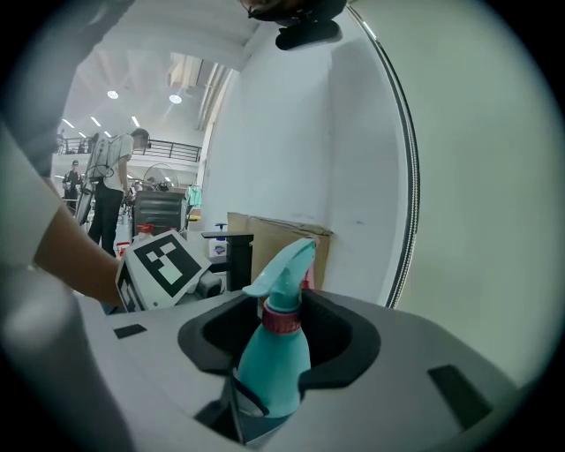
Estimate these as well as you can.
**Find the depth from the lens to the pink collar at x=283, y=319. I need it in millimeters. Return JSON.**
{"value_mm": 84}

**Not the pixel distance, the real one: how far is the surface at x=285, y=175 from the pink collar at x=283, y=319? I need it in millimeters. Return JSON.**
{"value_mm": 334}

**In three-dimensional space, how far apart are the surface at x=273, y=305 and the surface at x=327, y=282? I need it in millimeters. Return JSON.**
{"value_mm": 147}

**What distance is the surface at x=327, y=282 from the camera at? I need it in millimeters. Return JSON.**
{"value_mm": 205}

